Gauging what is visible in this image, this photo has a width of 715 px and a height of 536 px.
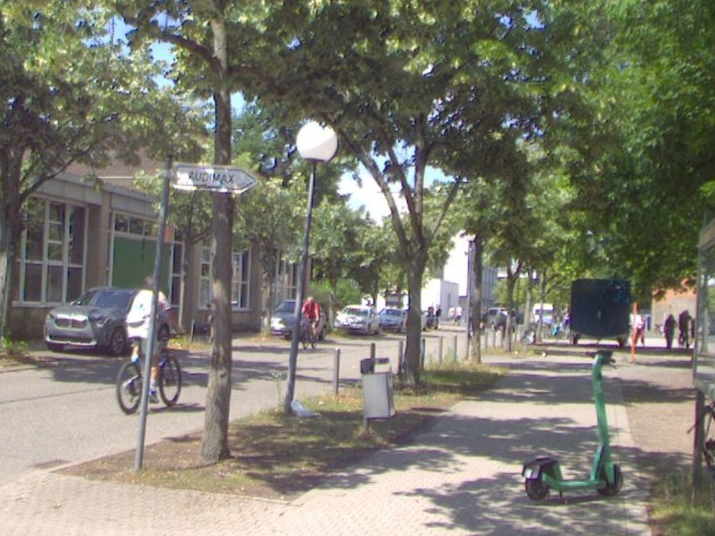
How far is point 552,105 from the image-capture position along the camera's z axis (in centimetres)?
1688

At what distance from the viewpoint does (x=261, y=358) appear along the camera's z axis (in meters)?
26.4

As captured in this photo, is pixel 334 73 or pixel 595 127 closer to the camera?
pixel 334 73

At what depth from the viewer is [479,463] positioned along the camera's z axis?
9.74 metres

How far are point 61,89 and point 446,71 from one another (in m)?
6.26

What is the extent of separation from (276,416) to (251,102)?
17.2ft

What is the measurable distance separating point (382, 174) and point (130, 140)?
475 centimetres

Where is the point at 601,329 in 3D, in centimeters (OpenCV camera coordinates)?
(1073, 269, 4577)

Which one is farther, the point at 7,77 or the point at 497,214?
the point at 497,214

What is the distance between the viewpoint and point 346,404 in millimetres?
14836

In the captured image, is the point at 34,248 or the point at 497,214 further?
the point at 34,248

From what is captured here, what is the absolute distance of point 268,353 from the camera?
29.4 metres

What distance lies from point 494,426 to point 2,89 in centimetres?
1004

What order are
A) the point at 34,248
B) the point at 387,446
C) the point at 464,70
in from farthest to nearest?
the point at 34,248 > the point at 464,70 > the point at 387,446

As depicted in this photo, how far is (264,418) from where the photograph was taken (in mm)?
12460

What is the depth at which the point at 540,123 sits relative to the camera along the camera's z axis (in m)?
17.9

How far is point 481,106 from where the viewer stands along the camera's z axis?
16855mm

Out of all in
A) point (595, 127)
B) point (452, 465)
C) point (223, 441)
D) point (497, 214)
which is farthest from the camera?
point (497, 214)

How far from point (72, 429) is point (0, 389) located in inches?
157

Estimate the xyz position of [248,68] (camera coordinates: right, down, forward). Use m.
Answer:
(-1.06, -1.83, 9.18)

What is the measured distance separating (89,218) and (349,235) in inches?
707

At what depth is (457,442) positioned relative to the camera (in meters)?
11.5

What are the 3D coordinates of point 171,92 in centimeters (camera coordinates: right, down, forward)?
(-355, -319, 1808)
